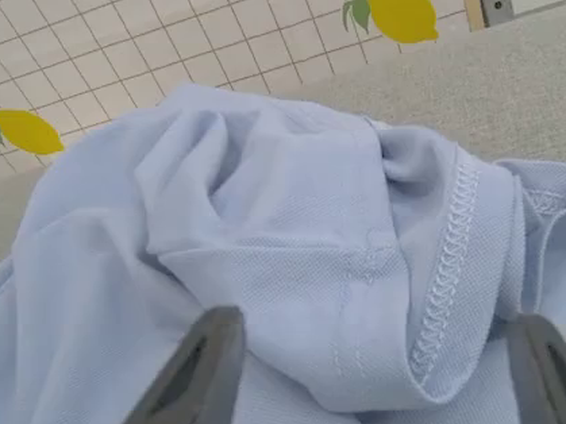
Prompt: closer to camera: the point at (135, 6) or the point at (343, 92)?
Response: The point at (343, 92).

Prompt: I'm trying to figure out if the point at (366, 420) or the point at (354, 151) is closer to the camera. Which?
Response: The point at (366, 420).

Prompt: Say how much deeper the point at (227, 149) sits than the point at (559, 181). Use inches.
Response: 1.8 inches.

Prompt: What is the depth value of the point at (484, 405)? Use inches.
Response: 7.0 inches.

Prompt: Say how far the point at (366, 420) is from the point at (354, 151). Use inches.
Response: 3.3 inches.

